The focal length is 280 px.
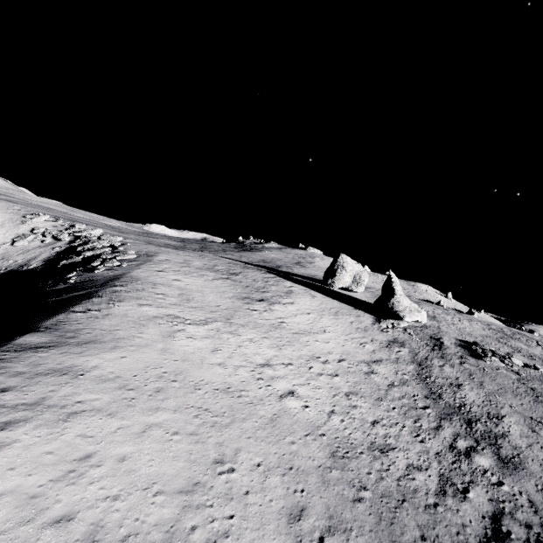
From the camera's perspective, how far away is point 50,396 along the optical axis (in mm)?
11585

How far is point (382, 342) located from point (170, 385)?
928 inches

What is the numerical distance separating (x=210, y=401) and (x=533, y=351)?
4425cm

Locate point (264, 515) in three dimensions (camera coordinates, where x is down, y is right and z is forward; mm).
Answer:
(8901, -246, 10173)

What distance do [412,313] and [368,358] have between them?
1417 centimetres

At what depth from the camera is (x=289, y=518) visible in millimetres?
10402

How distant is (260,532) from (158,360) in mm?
10195

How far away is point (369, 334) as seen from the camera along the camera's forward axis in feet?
105

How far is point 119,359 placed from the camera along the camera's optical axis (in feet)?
50.7

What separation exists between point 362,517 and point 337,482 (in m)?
1.62

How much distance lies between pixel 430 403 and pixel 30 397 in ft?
81.9

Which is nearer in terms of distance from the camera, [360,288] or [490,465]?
[490,465]

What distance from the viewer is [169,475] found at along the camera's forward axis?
10295 millimetres

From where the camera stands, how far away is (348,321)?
3435 centimetres

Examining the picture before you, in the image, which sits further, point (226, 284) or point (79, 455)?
point (226, 284)

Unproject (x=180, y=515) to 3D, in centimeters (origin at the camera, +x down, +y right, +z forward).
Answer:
(795, -295, 910)

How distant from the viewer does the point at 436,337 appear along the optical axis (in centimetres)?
3463

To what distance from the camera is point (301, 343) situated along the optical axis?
25979 millimetres

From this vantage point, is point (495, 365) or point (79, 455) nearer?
point (79, 455)

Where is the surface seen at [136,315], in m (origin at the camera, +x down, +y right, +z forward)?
(3.30, -9.98, 20.83)

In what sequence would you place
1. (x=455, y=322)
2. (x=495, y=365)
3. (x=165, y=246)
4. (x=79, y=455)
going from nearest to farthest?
(x=79, y=455) → (x=495, y=365) → (x=455, y=322) → (x=165, y=246)

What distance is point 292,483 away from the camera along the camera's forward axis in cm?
1199

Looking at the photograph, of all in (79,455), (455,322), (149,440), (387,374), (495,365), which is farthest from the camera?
(455,322)
